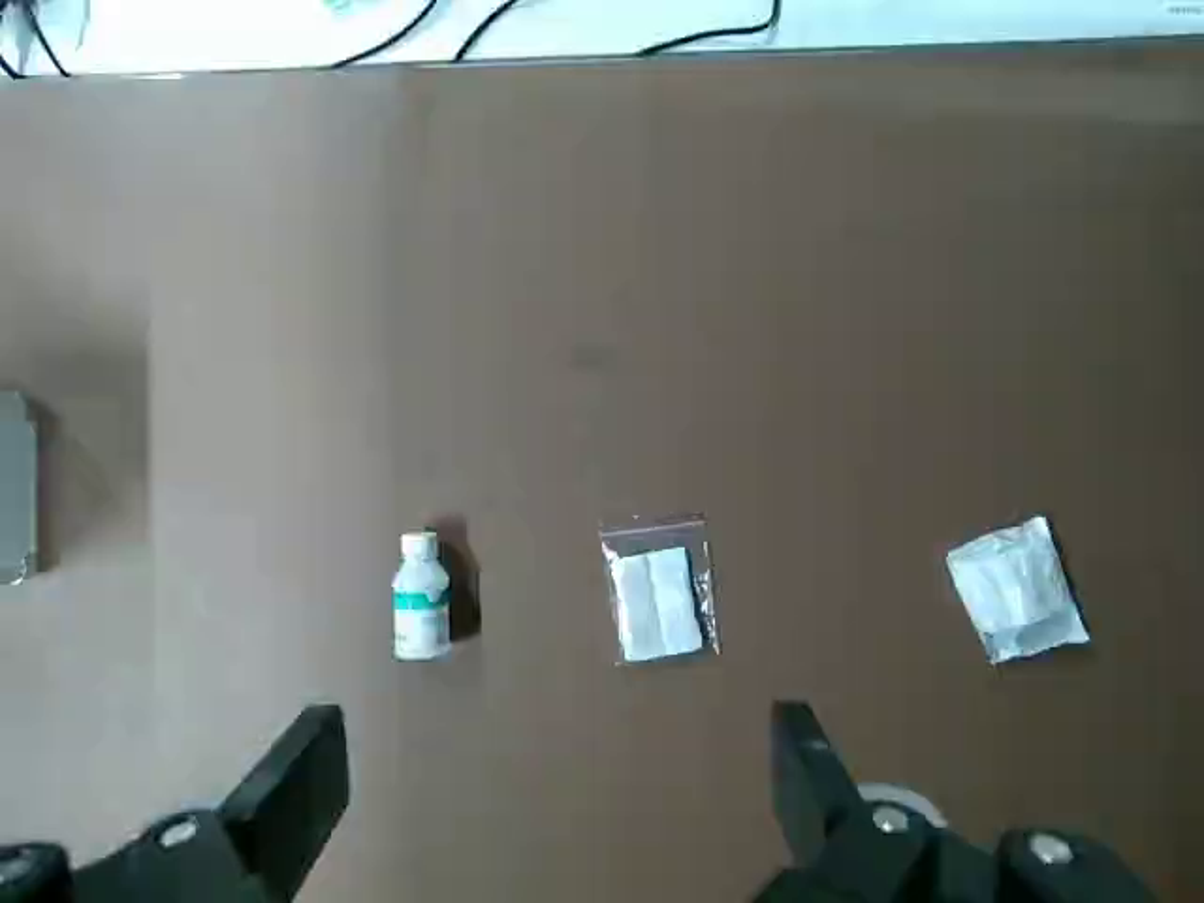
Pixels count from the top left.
Q1. Jaw opening for the white gauze packet at (x=1009, y=578)?
A1. 0.087m

Q2. Give the true size of the small bottle along its longest axis.
A2. 0.101m

Q3. Not the length, the width: how wide is the small bottle?
A3. 0.042m

Q4. What's the distance between the white gauze packet at (x=1009, y=578) and the small bottle at (x=420, y=582)?
A4. 0.490m

Q5. Range to the white gauze packet at (x=1009, y=578)?
A5. 0.611m

